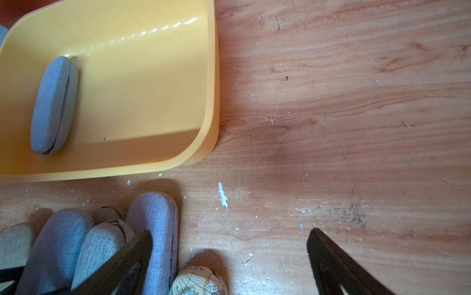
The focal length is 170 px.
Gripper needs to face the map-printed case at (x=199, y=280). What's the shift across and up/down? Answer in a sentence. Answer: Relative to where the gripper currently aims, the map-printed case lies 32 millimetres left and 95 millimetres down.
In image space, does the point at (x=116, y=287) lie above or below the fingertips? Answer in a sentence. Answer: The point at (x=116, y=287) appears below the fingertips in the picture.
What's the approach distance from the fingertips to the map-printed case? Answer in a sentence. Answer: The approach depth from the fingertips to the map-printed case is about 26 millimetres.
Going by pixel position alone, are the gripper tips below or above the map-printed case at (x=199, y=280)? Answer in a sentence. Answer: In the image, the gripper tips are above the map-printed case at (x=199, y=280).
